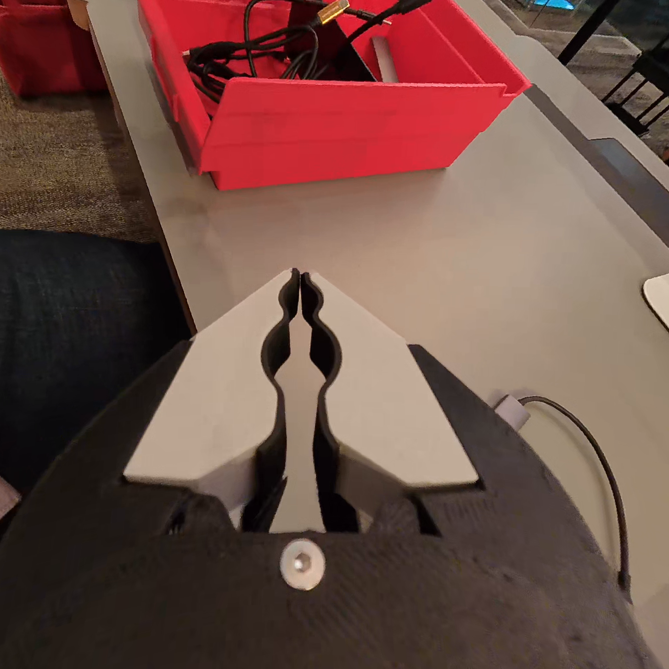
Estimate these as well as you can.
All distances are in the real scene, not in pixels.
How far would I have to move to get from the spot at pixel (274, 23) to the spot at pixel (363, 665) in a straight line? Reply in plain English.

Close to 49 centimetres.

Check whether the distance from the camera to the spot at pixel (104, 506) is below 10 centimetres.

yes

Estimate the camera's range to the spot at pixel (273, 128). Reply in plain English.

I'd estimate 25 centimetres.

